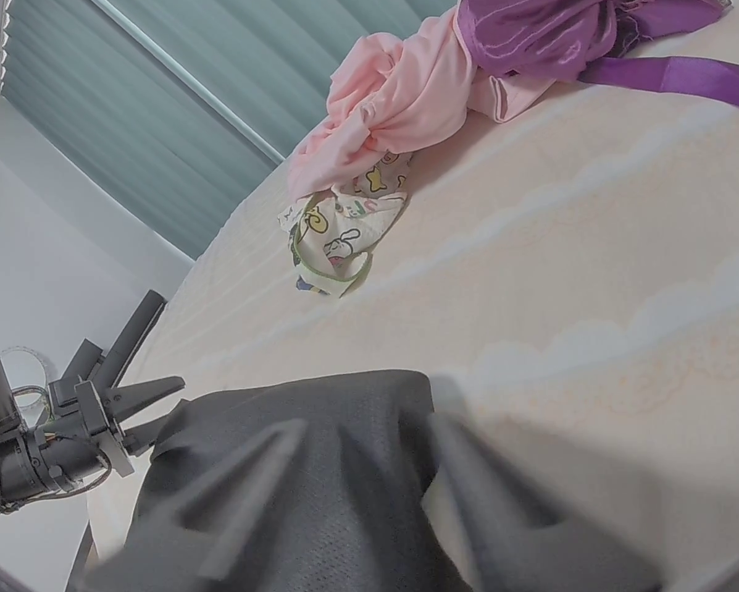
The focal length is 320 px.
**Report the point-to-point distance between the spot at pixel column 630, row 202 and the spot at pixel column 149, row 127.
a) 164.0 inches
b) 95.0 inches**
b)

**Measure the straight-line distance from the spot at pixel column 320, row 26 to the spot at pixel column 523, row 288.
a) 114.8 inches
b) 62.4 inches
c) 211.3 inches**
b)

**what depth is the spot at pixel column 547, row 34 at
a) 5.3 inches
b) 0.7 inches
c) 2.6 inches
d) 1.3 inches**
a)

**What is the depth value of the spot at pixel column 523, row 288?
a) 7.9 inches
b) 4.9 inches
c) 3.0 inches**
b)

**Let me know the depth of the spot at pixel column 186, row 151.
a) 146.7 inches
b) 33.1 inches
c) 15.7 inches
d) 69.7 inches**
d)

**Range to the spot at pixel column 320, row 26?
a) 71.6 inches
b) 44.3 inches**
b)

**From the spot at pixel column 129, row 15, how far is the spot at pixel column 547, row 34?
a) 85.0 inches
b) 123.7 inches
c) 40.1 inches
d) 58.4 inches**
a)

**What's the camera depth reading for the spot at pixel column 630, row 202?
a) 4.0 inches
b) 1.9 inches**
a)

